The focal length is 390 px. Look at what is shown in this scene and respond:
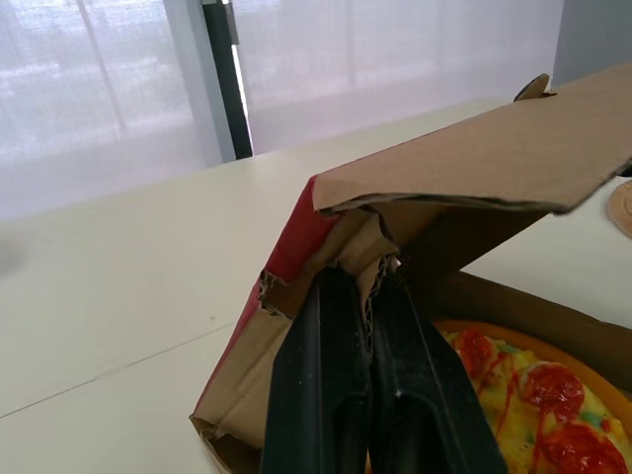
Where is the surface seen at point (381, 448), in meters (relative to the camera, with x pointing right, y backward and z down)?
(0.010, -0.062, 0.035)

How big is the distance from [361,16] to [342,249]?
0.865m

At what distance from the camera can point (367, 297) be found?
0.073 meters

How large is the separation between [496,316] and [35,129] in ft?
2.518

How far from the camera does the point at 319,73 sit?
832mm

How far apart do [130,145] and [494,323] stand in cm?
71.9

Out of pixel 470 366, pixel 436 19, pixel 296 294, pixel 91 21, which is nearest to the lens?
pixel 296 294

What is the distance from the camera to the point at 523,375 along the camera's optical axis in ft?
0.666

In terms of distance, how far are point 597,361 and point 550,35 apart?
98.5 cm

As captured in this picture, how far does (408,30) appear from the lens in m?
0.854

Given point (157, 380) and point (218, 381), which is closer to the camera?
point (218, 381)

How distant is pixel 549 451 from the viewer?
6.78 inches

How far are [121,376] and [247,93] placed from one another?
24.96 inches

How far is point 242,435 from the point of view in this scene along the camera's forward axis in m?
0.181

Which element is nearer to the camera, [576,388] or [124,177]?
[576,388]

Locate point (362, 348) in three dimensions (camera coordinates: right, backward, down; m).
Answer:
(0.007, -0.065, 0.019)

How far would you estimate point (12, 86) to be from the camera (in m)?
0.621

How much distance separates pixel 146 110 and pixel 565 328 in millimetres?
745

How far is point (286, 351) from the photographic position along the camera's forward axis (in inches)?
2.62

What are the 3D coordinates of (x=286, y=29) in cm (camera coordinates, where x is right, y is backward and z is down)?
(-6.5, -77.0, -41.1)

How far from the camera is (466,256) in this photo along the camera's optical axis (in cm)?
24.2

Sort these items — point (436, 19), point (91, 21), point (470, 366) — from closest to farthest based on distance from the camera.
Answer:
point (470, 366) → point (91, 21) → point (436, 19)

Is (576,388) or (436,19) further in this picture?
(436,19)
